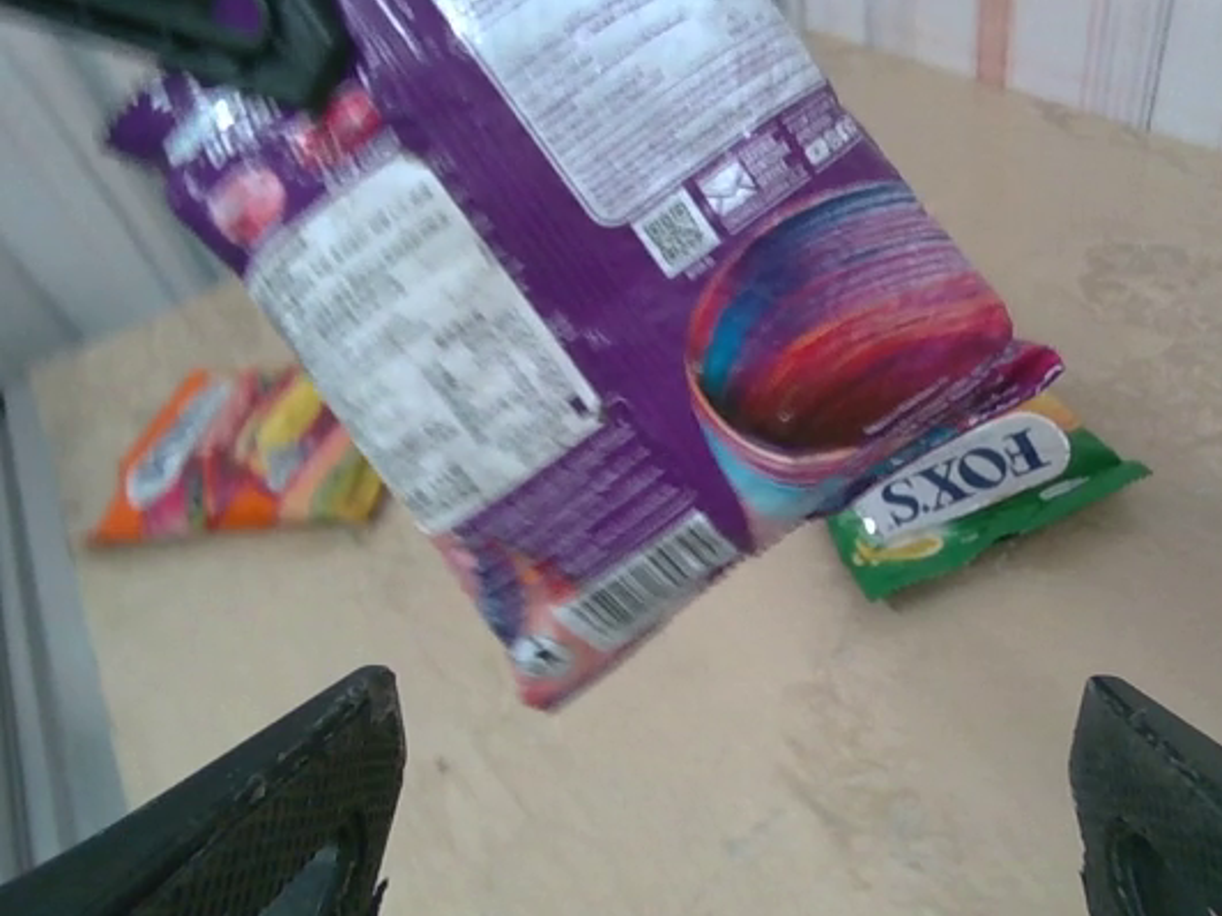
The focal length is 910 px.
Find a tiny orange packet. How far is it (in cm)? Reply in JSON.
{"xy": [242, 452], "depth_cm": 47.7}
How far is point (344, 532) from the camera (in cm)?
46.0
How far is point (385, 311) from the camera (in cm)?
16.1
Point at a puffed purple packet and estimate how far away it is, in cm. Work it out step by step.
Pixel: (622, 302)
Endpoints: (321, 391), (802, 47)
Size in pixels = √((802 - 321)² + (391 - 47)²) = 591 px
True size ≈ 10.6 cm
Depth = focal length · true size / size in pixels = 910 · 10.6 / 591 = 16.3 cm
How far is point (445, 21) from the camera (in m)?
0.150
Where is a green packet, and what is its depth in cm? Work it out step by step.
Pixel: (1029, 466)
Endpoints: (843, 560), (1094, 435)
Size in pixels = √((1094 - 843)² + (560 - 435)²) = 280 px
True size ≈ 12.9 cm
Depth = focal length · true size / size in pixels = 910 · 12.9 / 280 = 41.9 cm
